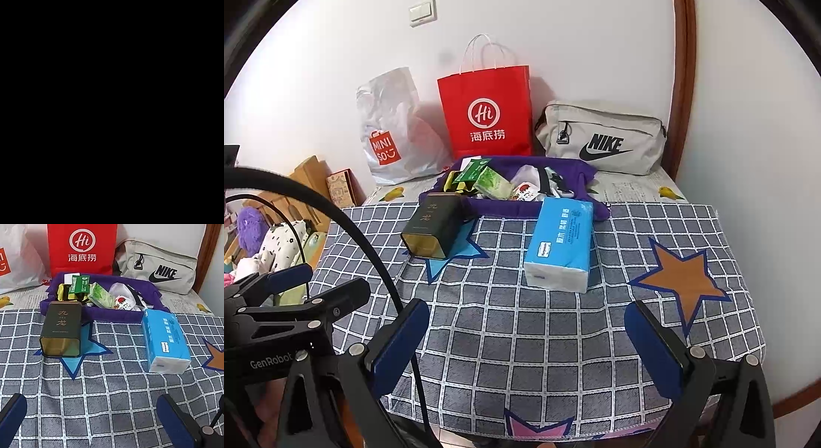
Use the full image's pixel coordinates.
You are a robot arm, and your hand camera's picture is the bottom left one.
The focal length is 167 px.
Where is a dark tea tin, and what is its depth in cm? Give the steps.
Position in the image: (62, 331)
Endpoints: (42, 328), (80, 329)
Span in the image = √((80 − 42)² + (329 − 328)²) = 38 px
Real span ≈ 7.7 cm
Depth = focal length × real span / span in the image = 167 × 7.7 / 38 = 33.8 cm
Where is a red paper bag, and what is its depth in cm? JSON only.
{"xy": [82, 239], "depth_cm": 46.0}
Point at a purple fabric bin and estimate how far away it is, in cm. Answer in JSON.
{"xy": [121, 317], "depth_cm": 42.4}
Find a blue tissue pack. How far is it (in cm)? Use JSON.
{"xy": [165, 341], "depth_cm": 32.3}
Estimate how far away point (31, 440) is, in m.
0.238
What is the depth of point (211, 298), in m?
0.658
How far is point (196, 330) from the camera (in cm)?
44.3
